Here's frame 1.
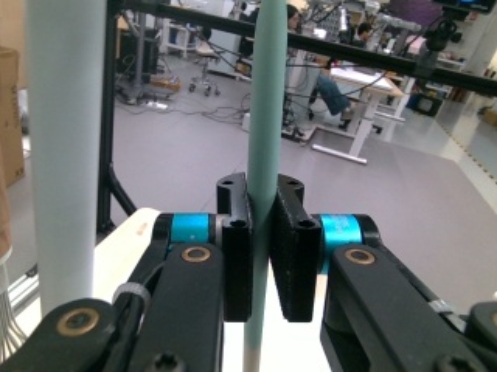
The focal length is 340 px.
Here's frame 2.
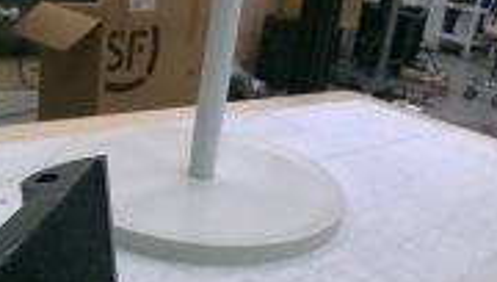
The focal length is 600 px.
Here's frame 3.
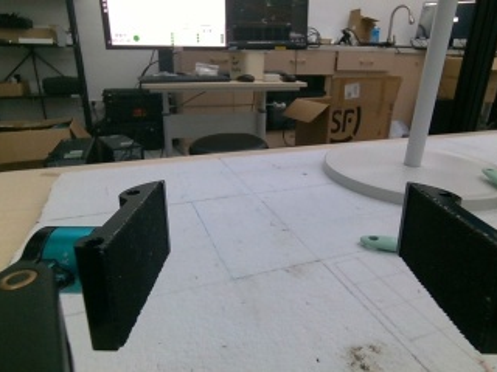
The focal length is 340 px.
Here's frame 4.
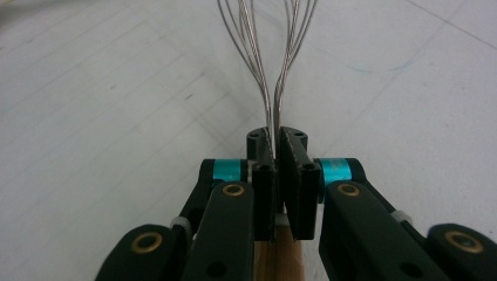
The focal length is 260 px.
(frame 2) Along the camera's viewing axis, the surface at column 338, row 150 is 57 centimetres out.
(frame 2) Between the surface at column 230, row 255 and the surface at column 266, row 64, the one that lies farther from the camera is the surface at column 266, row 64.
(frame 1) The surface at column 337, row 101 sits 386 centimetres from the camera.
